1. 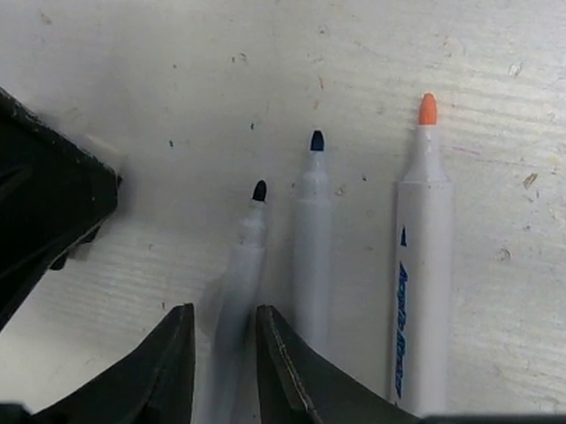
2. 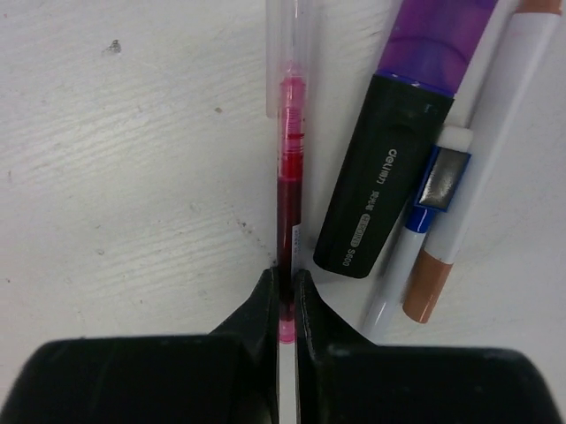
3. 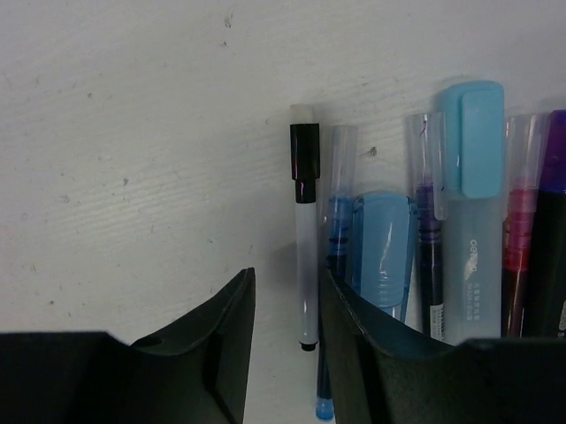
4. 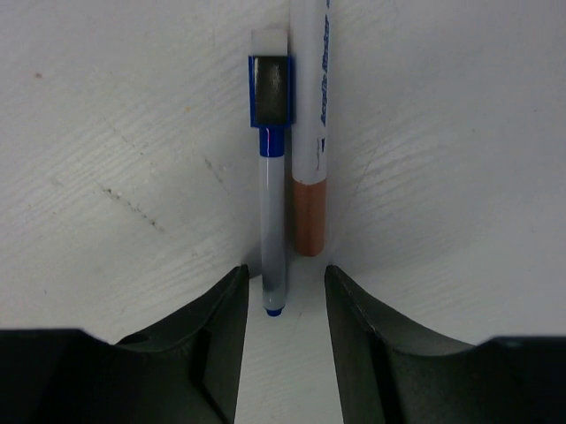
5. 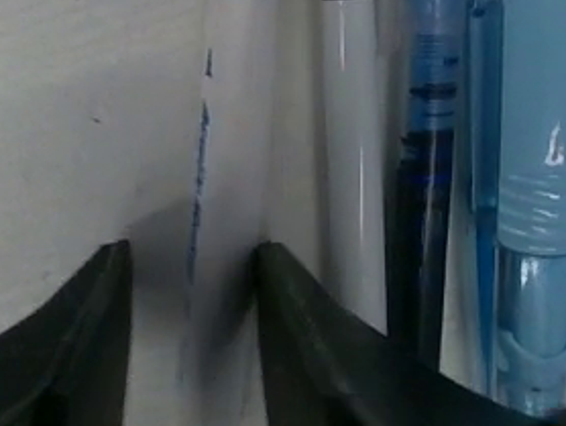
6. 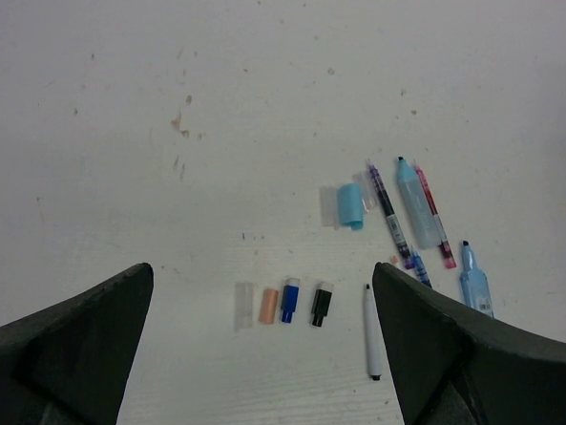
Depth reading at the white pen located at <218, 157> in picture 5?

136 mm

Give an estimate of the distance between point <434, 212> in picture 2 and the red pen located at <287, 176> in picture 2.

56 mm

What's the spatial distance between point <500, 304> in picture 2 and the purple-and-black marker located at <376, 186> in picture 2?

89 mm

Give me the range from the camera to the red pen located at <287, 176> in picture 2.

126 mm

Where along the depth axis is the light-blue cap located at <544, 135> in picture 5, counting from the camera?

138 mm

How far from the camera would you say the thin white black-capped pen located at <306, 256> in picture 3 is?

156 mm

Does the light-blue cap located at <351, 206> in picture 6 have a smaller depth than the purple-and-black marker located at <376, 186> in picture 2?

No

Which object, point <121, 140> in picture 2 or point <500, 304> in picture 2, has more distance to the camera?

Point <500, 304> in picture 2

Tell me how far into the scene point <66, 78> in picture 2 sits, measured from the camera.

123 mm

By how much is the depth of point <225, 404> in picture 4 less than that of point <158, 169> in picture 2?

41 mm

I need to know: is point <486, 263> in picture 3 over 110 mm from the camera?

Yes

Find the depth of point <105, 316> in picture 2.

164 mm

